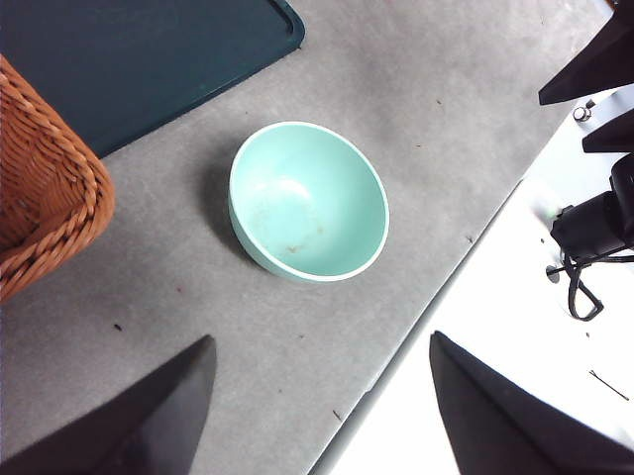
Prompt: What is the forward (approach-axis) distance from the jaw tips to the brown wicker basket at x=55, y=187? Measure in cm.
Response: About 14.1 cm

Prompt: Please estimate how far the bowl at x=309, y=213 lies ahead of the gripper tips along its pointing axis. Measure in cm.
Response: About 24.7 cm

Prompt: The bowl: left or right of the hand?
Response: Left

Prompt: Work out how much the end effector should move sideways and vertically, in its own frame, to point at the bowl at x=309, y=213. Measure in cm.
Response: Left 1.3 cm, down 3.9 cm

